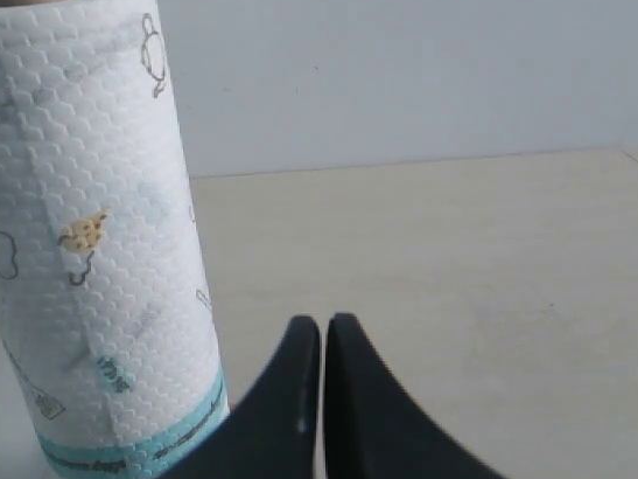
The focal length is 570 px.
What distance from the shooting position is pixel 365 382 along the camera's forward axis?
3.55 inches

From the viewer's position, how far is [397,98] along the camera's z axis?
64.4 cm

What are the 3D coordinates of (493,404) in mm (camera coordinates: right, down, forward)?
(109, 102, 367)

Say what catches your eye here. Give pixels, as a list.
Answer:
- roll [74, 215]

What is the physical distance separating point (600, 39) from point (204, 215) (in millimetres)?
465

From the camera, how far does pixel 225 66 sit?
622 mm

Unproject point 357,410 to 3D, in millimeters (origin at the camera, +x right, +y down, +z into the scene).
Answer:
(5, 24, 82)

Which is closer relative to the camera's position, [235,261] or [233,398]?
[233,398]

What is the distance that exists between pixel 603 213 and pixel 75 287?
0.529 metres

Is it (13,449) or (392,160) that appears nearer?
(13,449)

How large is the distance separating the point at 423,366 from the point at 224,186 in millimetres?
363

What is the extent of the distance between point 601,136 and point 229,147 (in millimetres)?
439

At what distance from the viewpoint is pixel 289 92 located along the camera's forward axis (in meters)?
0.639

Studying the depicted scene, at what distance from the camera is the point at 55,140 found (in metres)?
0.134

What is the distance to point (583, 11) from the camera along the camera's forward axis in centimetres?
59.2

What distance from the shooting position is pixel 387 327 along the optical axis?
43.7 cm

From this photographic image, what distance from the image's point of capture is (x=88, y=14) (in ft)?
0.420

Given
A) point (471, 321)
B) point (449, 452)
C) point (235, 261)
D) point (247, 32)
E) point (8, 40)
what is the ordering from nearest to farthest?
1. point (449, 452)
2. point (8, 40)
3. point (471, 321)
4. point (235, 261)
5. point (247, 32)
